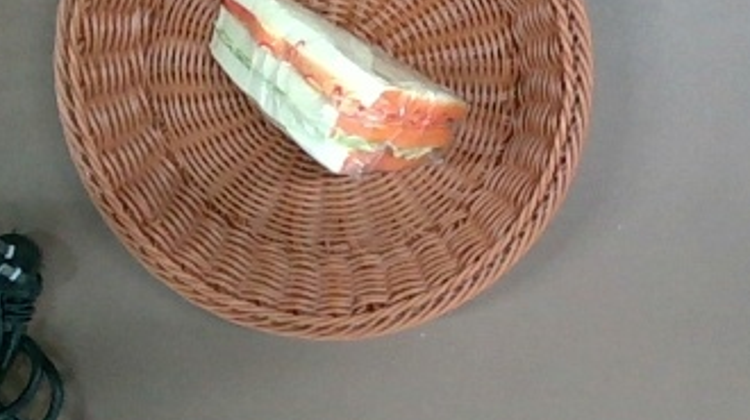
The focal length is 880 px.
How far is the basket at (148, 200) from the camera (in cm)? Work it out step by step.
Actual span ≈ 29.1 cm
Edge pixels: (55, 68), (592, 68)
Span in pixels = 592 − 55 = 537 px
Depth = focal length × actual span / span in pixels = 880 × 29.1 / 537 = 47.7 cm
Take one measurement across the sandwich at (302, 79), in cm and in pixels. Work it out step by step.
Actual span ≈ 14.1 cm
Edge pixels: (213, 24), (428, 156)
Span in pixels = √((428 − 213)² + (156 − 24)²) = 252 px
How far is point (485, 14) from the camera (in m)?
0.50
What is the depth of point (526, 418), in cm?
57.4
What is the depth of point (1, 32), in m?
0.53
